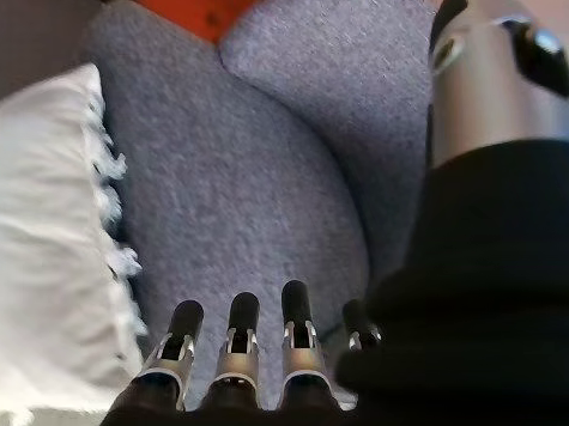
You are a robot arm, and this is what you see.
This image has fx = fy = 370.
Query: Checking: how far is point (242, 24) from my camera right now?
[1] 60.2 centimeters
[2] 116.4 centimeters
Result: [1]
Query: how much deeper in the frame is point (66, 35) than point (94, 400)
[1] 164.8 centimeters
[2] 54.8 centimeters
[3] 285.8 centimeters
[4] 95.0 centimeters
Result: [2]
Query: By how much does the camera's distance to point (212, 2) exceed its distance to point (7, 248)?
[1] 43.6 centimeters
[2] 79.5 centimeters
[3] 144.9 centimeters
[4] 263.9 centimeters
Result: [2]
Query: I want to know how far point (94, 400) is from point (334, 132).
[1] 32.3 centimeters
[2] 69.3 centimeters
Result: [2]
Query: Determine the distance from point (7, 248) to point (66, 35).
[1] 49.0 centimeters
[2] 76.4 centimeters
Result: [2]
